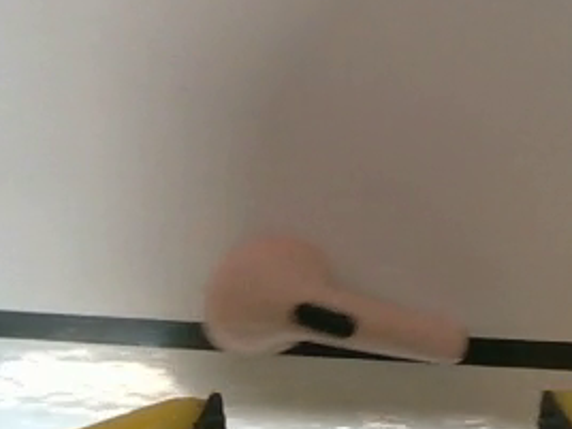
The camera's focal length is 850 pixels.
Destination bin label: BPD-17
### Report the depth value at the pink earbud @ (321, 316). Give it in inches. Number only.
4.4

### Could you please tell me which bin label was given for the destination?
The destination bin label is BPD-17.

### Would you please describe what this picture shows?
A slightly blurry, pinkish earbud-shaped object with a dark oval mark lies across a black strip, between a plain greyish surface and a shiny one, with yellow-and-black gripper tips at the bottom edge.

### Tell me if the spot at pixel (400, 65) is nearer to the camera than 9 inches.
Yep

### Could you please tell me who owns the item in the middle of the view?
I'm sorry, but the photo doesn't show who owns it.

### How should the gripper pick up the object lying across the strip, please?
Gently, by the narrow stem.

